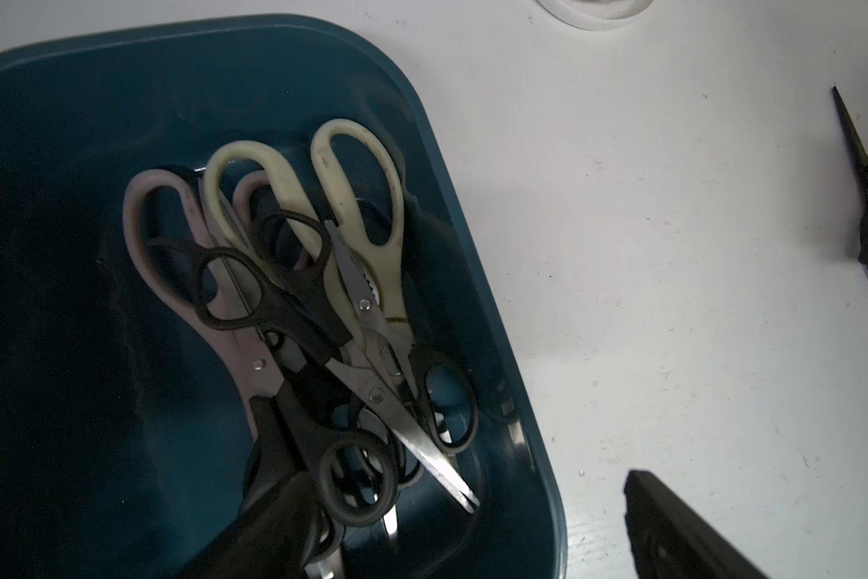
> How far ahead of your fingertips is the storage box @ (538,456), counting only the way the gripper faces?
The forward distance from the fingertips along the approach axis to the storage box @ (538,456) is 2.6 centimetres.
> Right or left: which way to slide the gripper toward the storage box @ (538,456)?
To center on the storage box @ (538,456), the arm must translate right.
